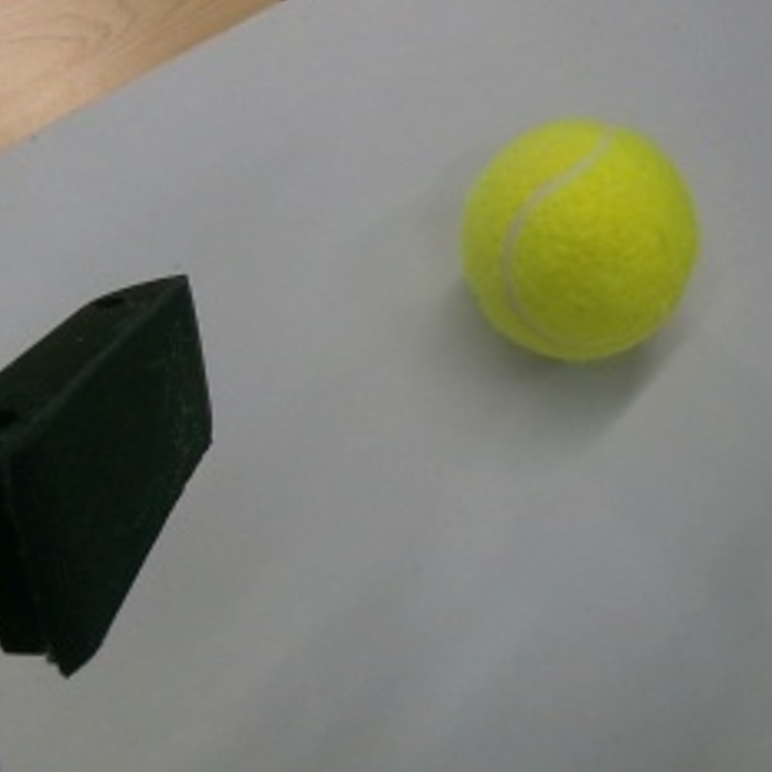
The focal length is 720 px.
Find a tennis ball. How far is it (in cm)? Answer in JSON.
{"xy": [581, 233], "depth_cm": 17.6}
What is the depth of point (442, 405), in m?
0.213
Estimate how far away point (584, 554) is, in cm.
19.7
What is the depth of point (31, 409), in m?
0.066
